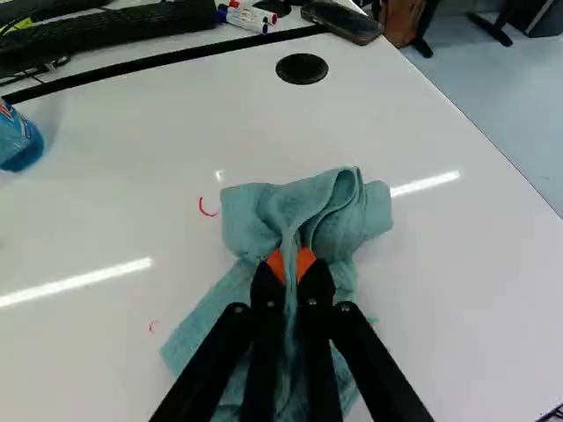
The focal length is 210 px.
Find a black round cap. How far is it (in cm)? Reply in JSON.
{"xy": [301, 69], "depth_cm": 35.9}
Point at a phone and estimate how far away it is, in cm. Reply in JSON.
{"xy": [341, 21], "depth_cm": 40.4}
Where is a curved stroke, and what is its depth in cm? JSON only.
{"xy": [204, 212], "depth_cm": 24.2}
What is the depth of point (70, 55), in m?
0.383
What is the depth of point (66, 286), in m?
0.206
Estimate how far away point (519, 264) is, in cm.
21.2
